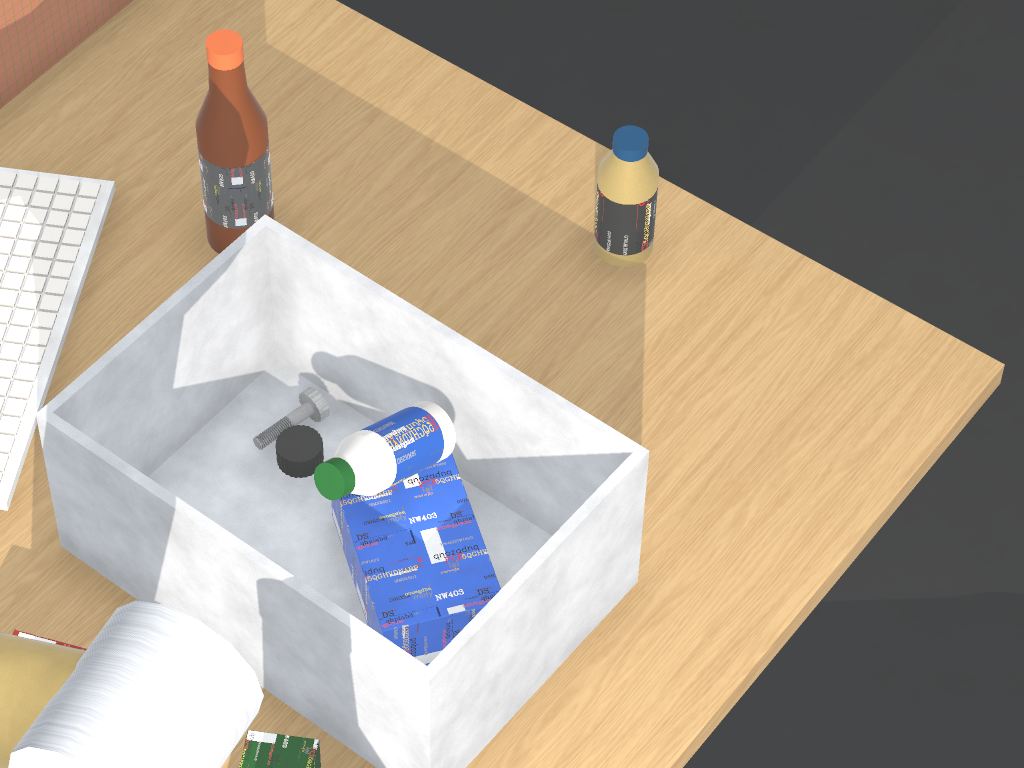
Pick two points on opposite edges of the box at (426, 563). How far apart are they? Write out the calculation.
True span ≈ 10.4 cm
Endpoints: (356, 589), (483, 543)
Span in pixels = √((483 - 356)² + (589 - 543)²) = 135 px
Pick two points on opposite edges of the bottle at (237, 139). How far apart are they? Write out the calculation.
True span ≈ 5.9 cm
Endpoints: (197, 143), (268, 137)
Span in pixels = √((268 - 197)² + (143 - 137)²) = 71 px
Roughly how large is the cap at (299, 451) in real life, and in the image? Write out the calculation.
True span ≈ 4.3 cm
Endpoints: (297, 425), (301, 477)
Span in pixels = √((301 - 297)² + (477 - 425)²) = 52 px
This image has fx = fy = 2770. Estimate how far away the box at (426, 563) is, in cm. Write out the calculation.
Depth = focal length × true span / span in pixels = 2770 × 10.4 / 135 = 213.4 cm
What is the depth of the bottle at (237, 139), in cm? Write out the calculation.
Depth = focal length × true span / span in pixels = 2770 × 5.9 / 71 = 230.2 cm
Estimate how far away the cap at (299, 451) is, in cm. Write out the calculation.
Depth = focal length × true span / span in pixels = 2770 × 4.3 / 52 = 229.1 cm
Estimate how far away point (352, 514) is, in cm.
214.4
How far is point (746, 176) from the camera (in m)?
3.493
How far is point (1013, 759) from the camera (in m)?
2.960
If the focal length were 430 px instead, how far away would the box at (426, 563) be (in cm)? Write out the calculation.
Depth = focal length × true span / span in pixels = 430 × 10.4 / 135 = 33.1 cm
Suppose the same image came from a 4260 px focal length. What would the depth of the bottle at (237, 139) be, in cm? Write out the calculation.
Depth = focal length × true span / span in pixels = 4260 × 5.9 / 71 = 354.0 cm
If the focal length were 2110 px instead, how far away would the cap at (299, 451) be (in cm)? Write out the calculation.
Depth = focal length × true span / span in pixels = 2110 × 4.3 / 52 = 174.5 cm
